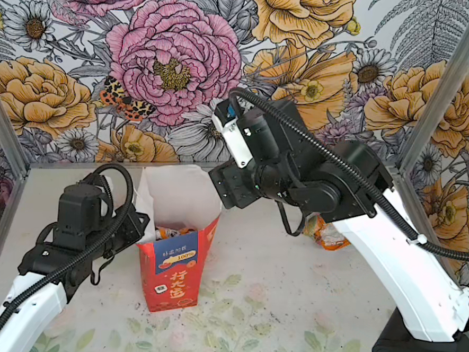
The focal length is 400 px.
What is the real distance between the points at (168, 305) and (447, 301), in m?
0.58
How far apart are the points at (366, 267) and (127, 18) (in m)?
0.83
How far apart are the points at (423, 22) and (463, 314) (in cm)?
77.0
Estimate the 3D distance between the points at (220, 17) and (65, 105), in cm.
48.1
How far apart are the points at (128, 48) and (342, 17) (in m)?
0.51
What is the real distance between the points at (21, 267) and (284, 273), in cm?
65.5
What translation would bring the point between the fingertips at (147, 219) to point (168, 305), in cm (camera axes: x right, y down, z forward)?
3.5, 19.6, 9.8
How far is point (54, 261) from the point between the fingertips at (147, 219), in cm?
26.8
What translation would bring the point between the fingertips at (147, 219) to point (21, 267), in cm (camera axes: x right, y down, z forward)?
-13.9, 5.4, -25.6
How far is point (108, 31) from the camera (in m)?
0.95
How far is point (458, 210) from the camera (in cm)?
104.3
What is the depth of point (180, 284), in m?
0.85
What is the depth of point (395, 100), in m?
1.11
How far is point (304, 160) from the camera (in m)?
0.46
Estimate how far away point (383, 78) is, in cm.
105.6
